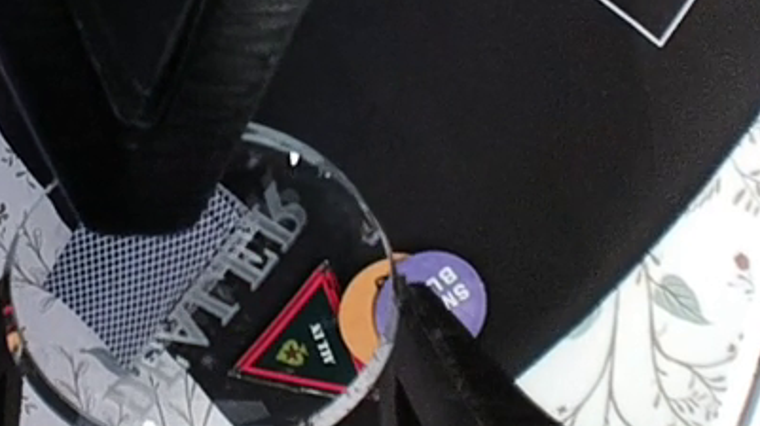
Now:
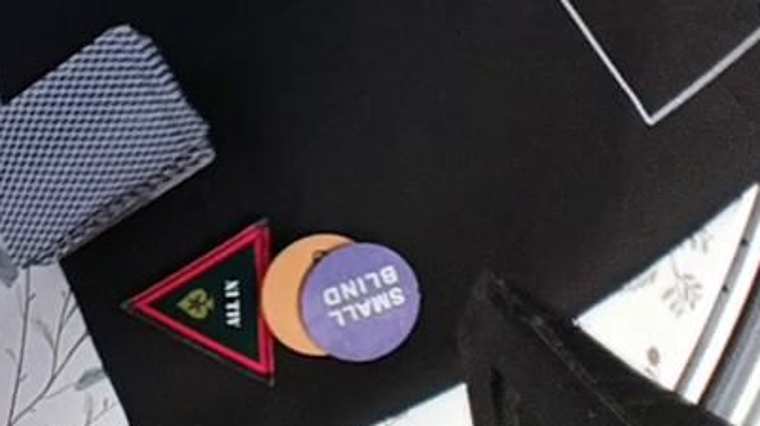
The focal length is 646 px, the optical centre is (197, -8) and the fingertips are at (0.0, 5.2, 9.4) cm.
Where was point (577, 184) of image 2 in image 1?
[606, 131]
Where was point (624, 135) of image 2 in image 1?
[639, 66]
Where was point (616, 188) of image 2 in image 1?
[647, 120]
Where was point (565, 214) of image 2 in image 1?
[603, 163]
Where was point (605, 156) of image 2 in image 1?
[626, 93]
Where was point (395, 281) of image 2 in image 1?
[455, 279]
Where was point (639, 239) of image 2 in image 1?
[689, 158]
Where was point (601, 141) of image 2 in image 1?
[617, 80]
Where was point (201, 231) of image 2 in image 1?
[279, 286]
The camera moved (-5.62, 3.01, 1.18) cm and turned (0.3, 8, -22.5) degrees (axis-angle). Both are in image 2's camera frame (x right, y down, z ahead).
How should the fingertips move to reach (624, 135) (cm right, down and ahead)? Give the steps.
In image 1: (639, 66)
Lens distortion: too large to triangulate
Estimated depth ≈ 22.3 cm
Right of the camera ≈ 17.7 cm
Down from the camera ≈ 5.9 cm
From the fingertips = (right, down, depth) − fingertips = (17.7, 5.9, 22.3) − (0.0, 5.2, 9.4) = (17.7, 0.7, 12.9) cm
Would the fingertips close on that exact spot? no
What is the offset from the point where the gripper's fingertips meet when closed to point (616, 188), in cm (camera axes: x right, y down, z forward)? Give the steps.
In image 1: (647, 120)
Lens distortion: too large to triangulate
Estimated depth ≈ 21.6 cm
Right of the camera ≈ 17.0 cm
Down from the camera ≈ 8.0 cm
From the fingertips = (right, down, depth) − fingertips = (17.0, 8.0, 21.6) − (0.0, 5.2, 9.4) = (17.0, 2.8, 12.2) cm
Would the fingertips close on that exact spot? no
